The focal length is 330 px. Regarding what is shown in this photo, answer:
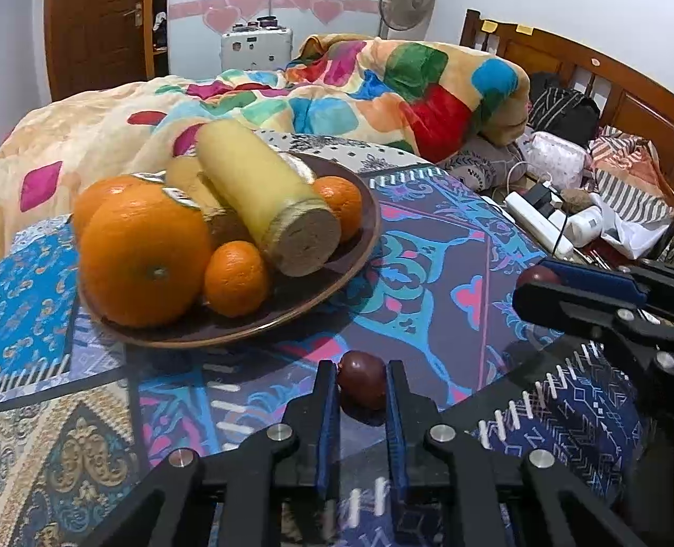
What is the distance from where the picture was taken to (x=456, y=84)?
1.688 feet

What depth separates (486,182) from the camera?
64.0cm

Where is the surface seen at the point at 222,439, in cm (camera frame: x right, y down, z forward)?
(-4.7, 6.5, 11.1)

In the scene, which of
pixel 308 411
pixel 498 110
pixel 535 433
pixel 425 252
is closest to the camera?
pixel 308 411

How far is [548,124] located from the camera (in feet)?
2.56

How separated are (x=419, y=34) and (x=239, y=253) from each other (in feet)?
6.80

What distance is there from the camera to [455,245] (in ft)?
0.68

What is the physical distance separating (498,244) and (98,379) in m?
0.26

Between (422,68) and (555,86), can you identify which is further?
(555,86)

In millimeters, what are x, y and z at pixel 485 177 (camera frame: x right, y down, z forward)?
(319, -214, 634)

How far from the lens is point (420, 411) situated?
85mm

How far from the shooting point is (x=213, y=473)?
65mm

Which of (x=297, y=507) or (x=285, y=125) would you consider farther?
(x=285, y=125)

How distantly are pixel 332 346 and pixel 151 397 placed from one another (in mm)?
88

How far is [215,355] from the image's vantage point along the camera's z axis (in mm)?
140

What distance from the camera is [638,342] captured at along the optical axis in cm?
6.8

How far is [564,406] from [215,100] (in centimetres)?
77.1

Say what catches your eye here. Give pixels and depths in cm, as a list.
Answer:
- plate (361, 243): 16.9 cm
- dark red fruit (361, 380): 11.6 cm
